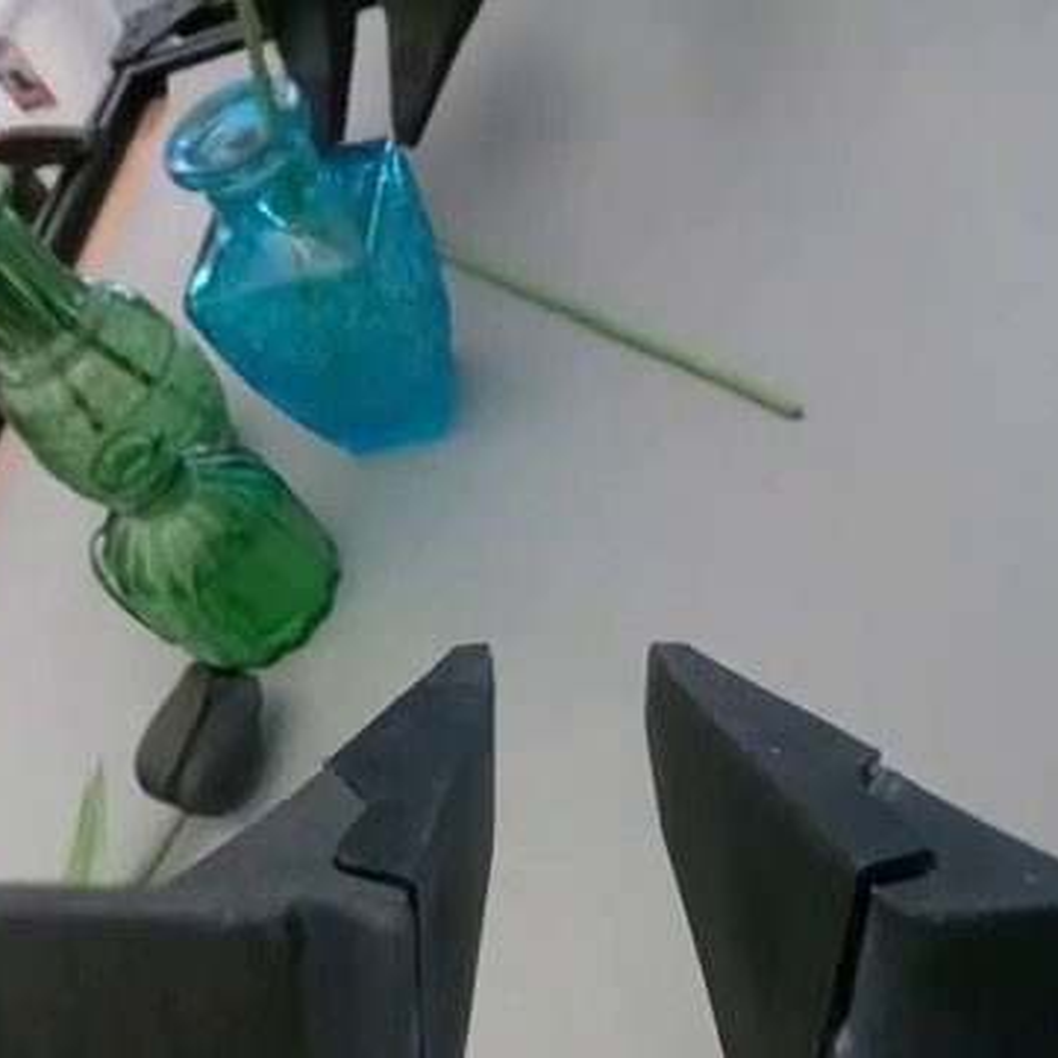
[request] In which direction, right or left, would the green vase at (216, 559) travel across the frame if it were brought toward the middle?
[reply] Right
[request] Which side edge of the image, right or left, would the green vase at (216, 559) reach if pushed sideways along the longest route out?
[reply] Right
